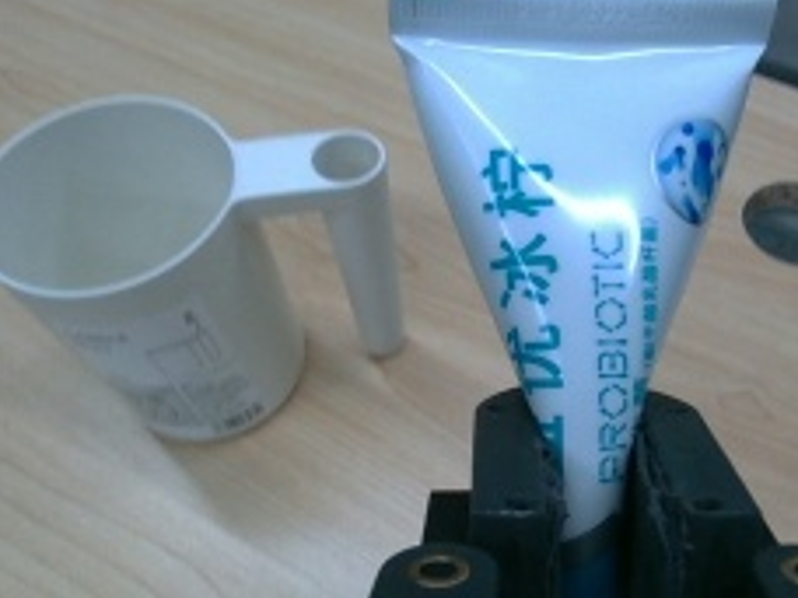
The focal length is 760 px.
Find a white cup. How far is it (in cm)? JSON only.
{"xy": [120, 197], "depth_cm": 24.7}
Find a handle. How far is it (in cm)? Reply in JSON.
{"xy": [316, 169], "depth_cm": 22.0}
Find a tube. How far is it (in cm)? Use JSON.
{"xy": [579, 85], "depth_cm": 8.2}
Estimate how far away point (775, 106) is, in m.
0.37
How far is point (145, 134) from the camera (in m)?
0.23
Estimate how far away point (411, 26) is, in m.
0.08
